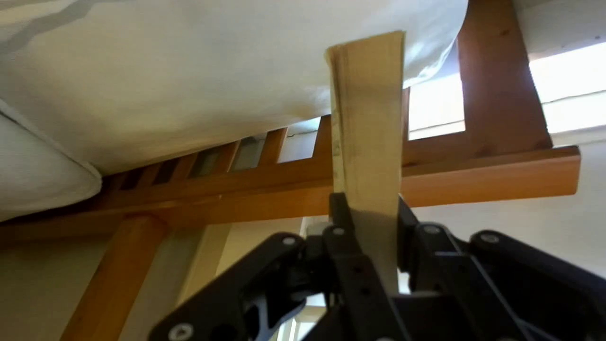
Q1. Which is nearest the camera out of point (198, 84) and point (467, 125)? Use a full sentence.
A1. Of point (198, 84) and point (467, 125), the camera is closer to point (467, 125).

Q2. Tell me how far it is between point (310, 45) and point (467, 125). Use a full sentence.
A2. The straight-line distance between point (310, 45) and point (467, 125) is 7.5 inches.

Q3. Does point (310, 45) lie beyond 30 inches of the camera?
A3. No

